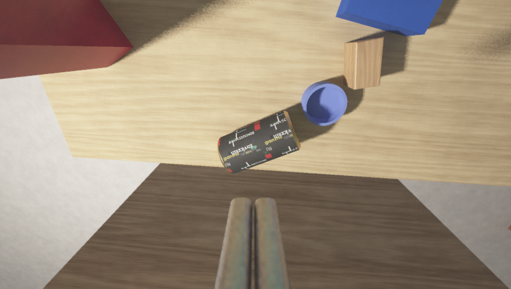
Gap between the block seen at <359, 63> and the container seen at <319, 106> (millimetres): 9mm
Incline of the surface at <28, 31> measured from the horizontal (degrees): 90 degrees
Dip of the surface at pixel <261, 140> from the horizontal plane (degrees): 26 degrees
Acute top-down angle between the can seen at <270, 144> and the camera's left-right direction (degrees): 25 degrees
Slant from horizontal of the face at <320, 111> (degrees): 0 degrees
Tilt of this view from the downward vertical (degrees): 26 degrees
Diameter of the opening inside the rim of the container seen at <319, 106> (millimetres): 55mm
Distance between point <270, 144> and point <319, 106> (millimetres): 106mm
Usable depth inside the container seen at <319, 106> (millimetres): 22mm
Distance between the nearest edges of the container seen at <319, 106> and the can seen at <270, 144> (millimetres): 23mm
